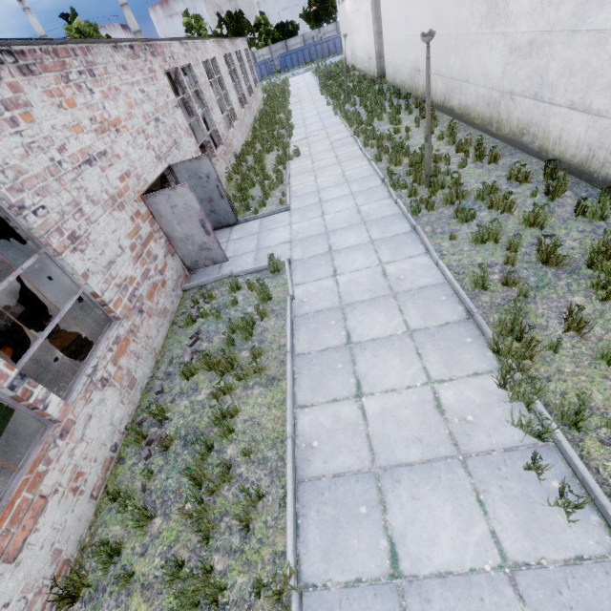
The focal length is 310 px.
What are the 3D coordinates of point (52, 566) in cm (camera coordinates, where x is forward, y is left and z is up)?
(359, 297, -307)

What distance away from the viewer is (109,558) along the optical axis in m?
3.68

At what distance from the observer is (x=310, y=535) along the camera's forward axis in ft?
11.1

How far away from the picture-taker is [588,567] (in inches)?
106

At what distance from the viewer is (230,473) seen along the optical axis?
4125 millimetres

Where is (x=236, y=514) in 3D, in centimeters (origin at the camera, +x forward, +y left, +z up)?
(374, 85, -255)

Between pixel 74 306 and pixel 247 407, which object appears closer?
pixel 247 407

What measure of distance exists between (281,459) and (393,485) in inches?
57.2

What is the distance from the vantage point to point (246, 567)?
10.9 ft

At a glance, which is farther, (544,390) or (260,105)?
(260,105)

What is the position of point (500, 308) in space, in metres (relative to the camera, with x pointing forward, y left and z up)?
(4.91, -3.14, -0.05)

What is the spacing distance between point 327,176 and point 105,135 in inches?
277

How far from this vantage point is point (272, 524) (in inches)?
140

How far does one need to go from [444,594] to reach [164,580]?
2.96 meters

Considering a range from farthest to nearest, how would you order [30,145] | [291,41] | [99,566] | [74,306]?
1. [291,41]
2. [74,306]
3. [30,145]
4. [99,566]

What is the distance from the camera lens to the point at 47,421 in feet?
13.2

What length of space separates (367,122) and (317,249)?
32.9 ft

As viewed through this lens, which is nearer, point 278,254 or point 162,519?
point 162,519

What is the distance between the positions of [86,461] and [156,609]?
6.83 ft

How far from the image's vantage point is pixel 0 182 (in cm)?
400

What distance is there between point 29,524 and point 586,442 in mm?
6274

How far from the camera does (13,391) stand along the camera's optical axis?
360 cm

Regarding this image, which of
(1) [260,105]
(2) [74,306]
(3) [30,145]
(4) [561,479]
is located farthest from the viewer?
(1) [260,105]
